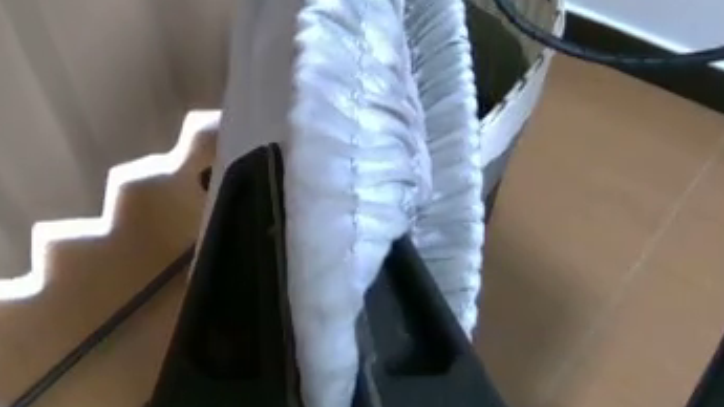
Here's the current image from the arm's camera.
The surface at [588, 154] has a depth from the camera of 1.38 metres.
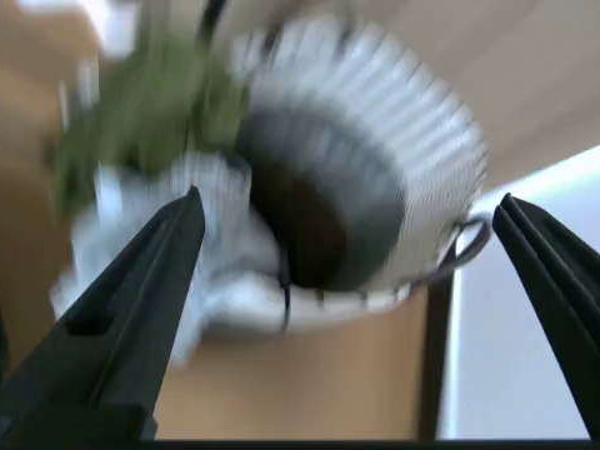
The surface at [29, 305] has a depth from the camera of 0.63 metres.
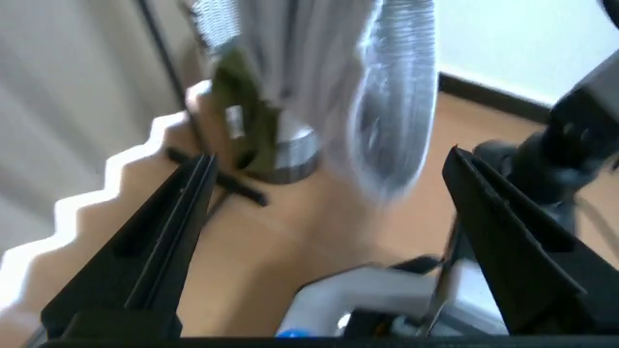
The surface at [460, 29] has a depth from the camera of 1.06 metres.
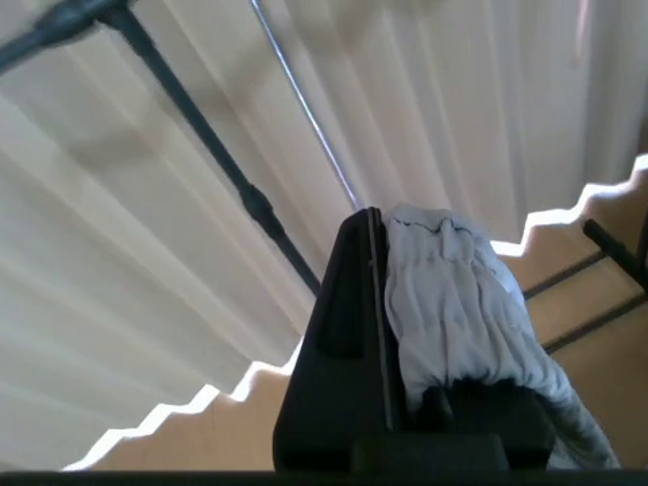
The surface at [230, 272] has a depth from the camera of 1.05 metres.
